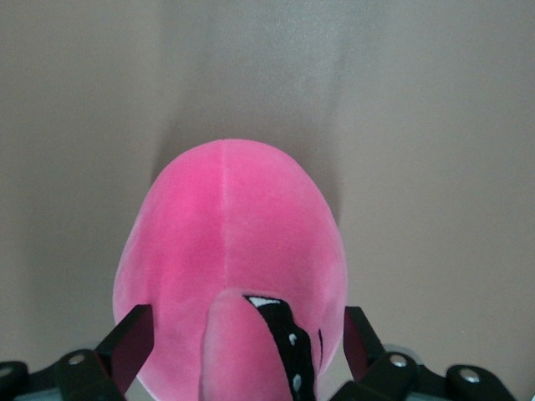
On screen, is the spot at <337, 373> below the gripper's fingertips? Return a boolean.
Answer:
True
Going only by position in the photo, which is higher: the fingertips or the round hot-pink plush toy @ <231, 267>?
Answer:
The round hot-pink plush toy @ <231, 267>
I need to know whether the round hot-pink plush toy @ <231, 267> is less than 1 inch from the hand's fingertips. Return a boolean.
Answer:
False
